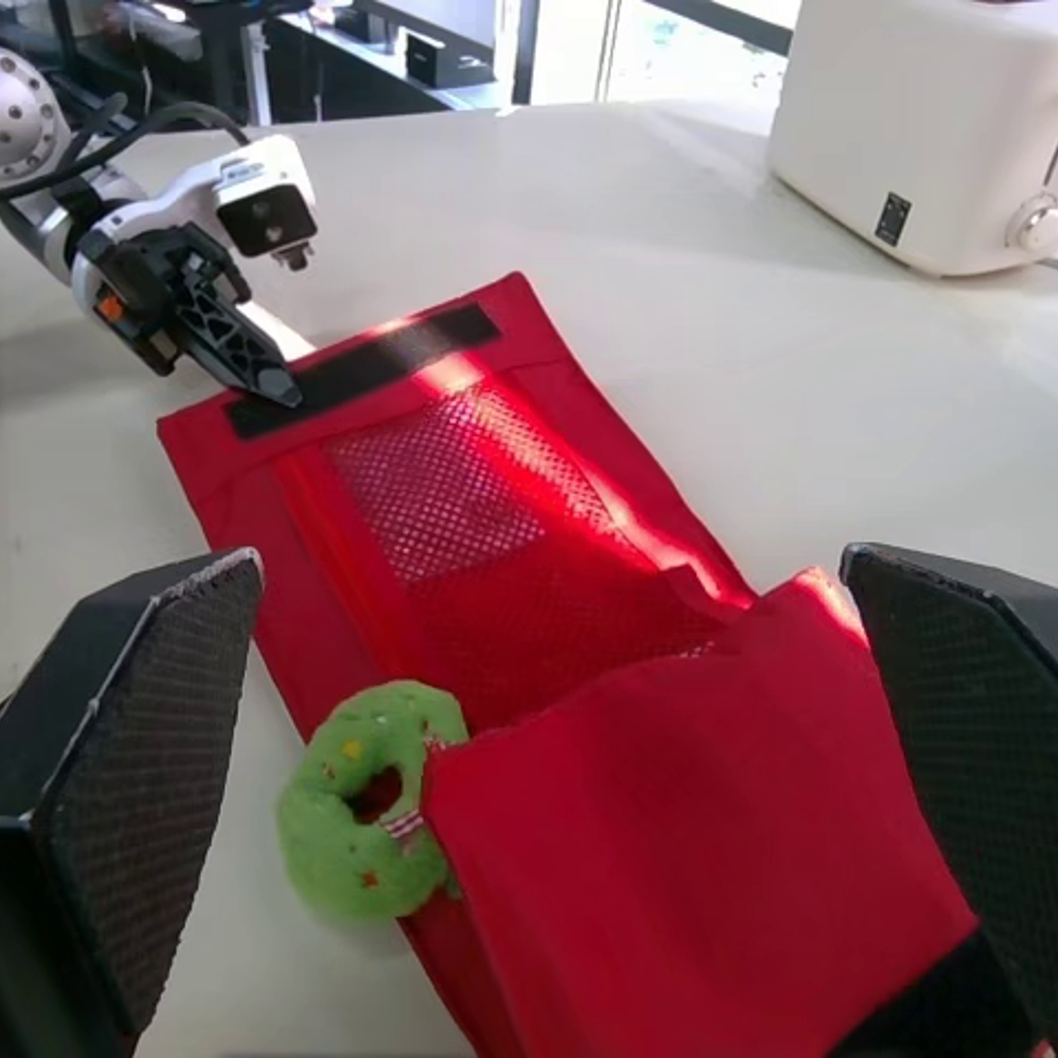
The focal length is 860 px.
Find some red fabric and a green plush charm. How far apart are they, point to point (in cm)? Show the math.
Red fabric: pixel (466, 530), depth: about 33.2 cm
Green plush charm: pixel (353, 869), depth: about 23.4 cm
Difference in the image plane: about 9.9 cm
Depth difference = 33.2 - 23.4 = 9.8 cm
Total distance = sqrt(difference in the image plane^2 + depth difference^2) = sqrt(9.9^2 + 9.8^2) = 13.9 cm
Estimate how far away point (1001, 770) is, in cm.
7.2
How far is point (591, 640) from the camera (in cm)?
30.2
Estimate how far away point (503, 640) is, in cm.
30.2
